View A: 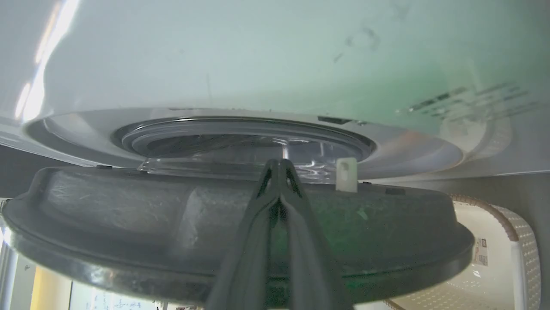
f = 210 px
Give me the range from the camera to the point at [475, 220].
41.1cm from the camera.
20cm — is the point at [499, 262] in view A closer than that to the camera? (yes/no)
No.
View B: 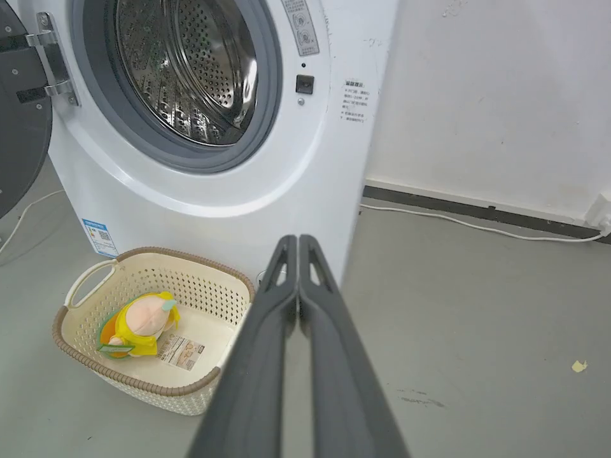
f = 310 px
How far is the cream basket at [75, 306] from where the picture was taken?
The depth is 50.7cm.
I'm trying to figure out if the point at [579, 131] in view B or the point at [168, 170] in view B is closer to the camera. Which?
The point at [168, 170] in view B is closer to the camera.
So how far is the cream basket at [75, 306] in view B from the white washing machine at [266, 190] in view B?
Best guess: 37.8cm.
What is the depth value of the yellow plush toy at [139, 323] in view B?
I'd say 49.9cm.
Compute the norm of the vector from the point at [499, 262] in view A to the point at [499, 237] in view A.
Roughly 4.6cm.
